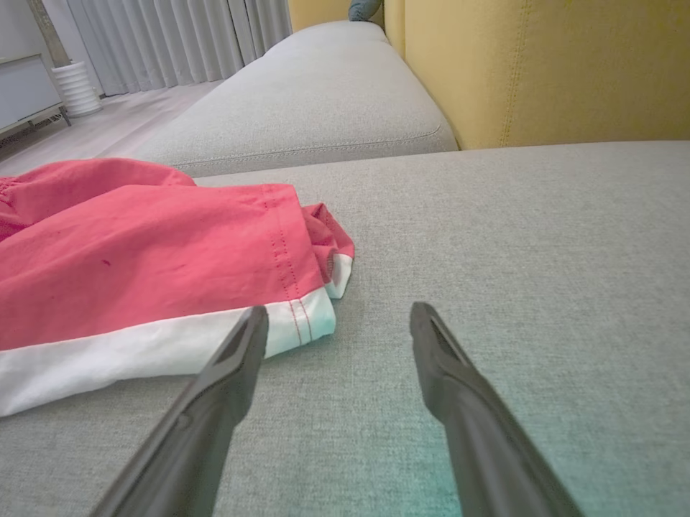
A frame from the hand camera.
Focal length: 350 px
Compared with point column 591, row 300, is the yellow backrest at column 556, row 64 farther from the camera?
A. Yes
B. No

A.

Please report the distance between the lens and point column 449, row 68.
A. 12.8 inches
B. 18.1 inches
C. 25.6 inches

C.

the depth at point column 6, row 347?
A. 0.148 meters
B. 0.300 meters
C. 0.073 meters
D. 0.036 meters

A.

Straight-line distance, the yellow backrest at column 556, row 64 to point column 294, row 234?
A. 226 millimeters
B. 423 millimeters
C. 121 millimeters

B.

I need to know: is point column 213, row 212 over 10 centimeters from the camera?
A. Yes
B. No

A.

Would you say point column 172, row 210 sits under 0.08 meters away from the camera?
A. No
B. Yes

A.

